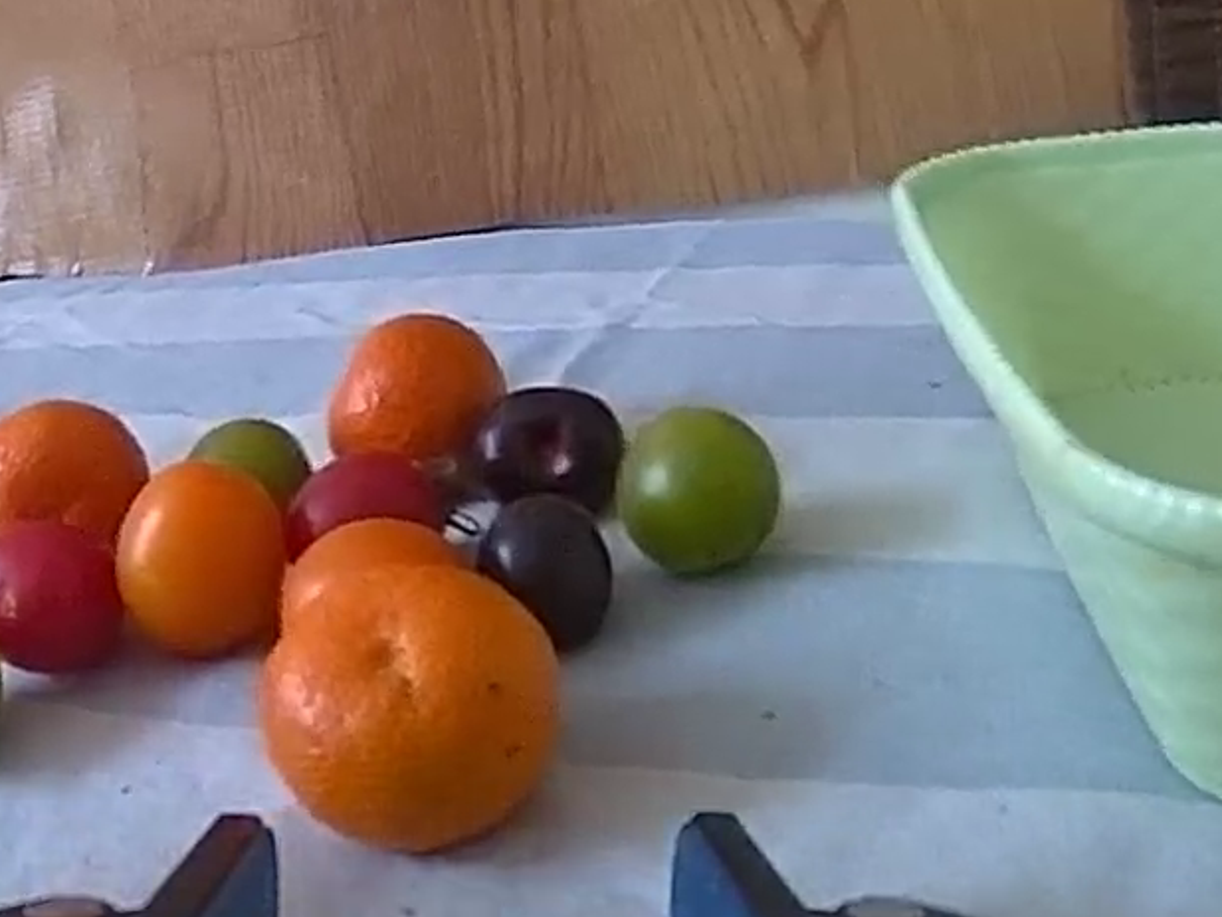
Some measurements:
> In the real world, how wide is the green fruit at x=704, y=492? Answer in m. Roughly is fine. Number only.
0.03
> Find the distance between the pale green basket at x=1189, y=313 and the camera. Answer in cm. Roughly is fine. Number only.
28
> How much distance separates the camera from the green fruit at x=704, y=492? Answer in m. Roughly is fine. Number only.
0.25
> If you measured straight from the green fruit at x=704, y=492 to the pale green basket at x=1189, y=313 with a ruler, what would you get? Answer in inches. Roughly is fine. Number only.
5
